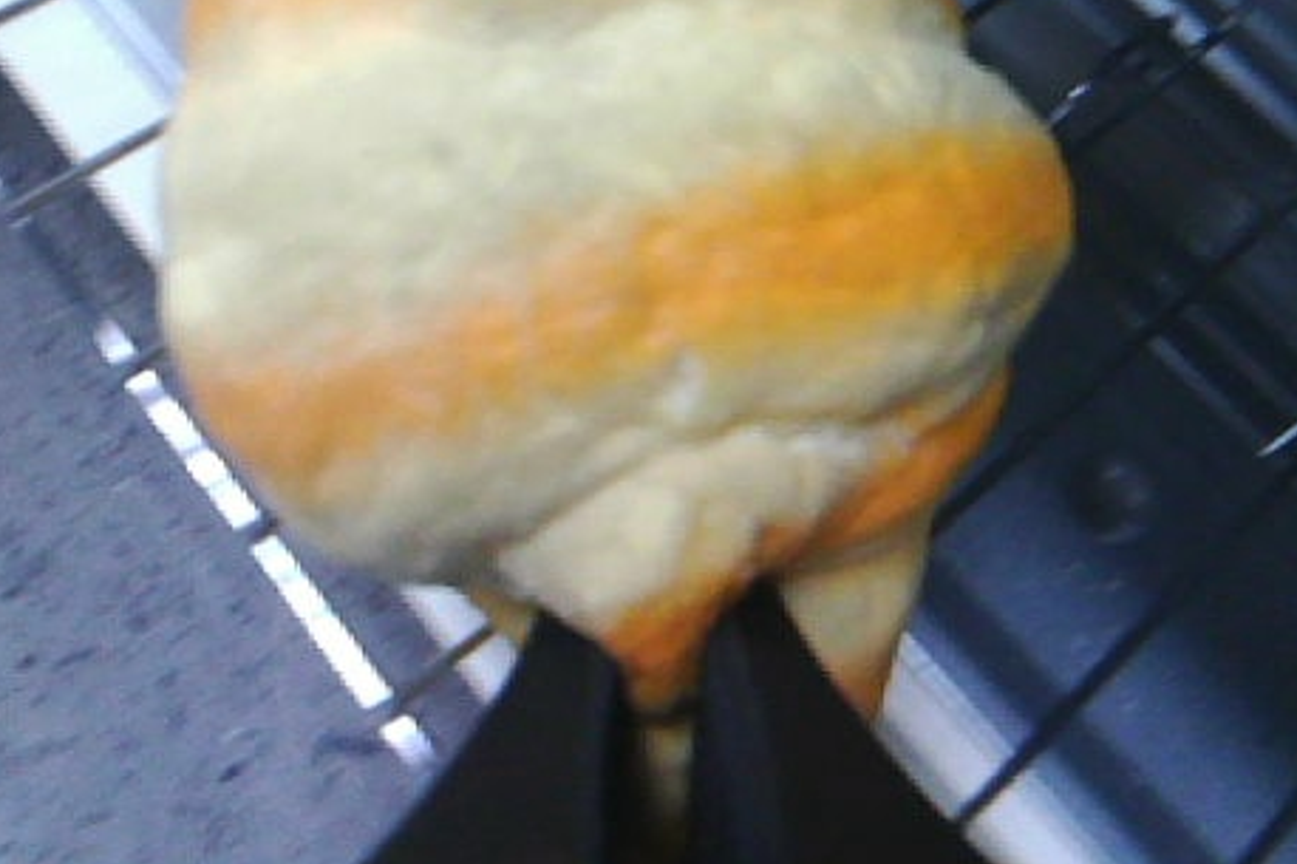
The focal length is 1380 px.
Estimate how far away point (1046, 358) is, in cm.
23.5
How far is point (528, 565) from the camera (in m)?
0.095
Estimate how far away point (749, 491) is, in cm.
9.2
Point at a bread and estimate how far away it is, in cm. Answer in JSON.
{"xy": [615, 230], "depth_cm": 8.9}
